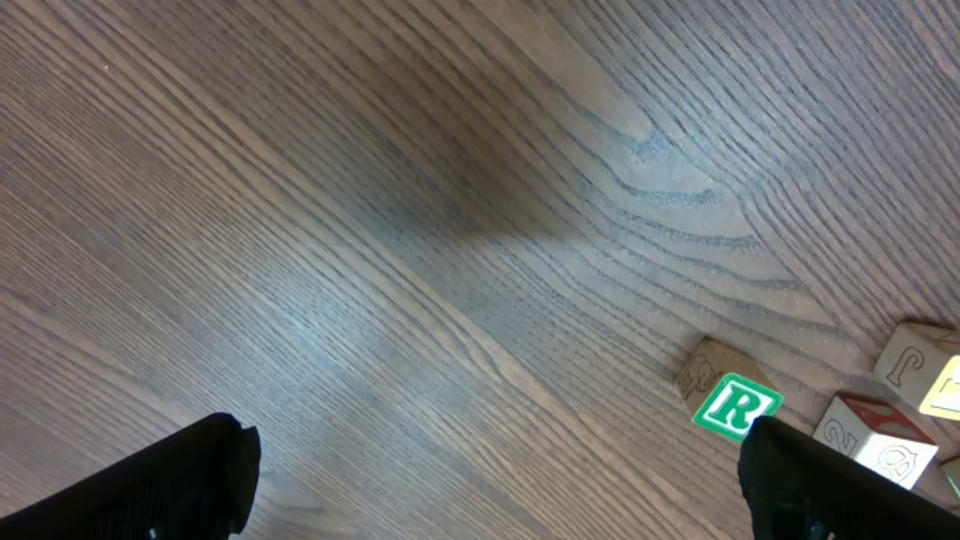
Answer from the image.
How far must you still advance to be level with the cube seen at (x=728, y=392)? approximately 3.9 inches
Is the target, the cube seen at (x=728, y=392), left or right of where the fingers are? right
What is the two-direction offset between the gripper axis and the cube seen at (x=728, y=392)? right by 4.3 inches / down by 2.8 inches
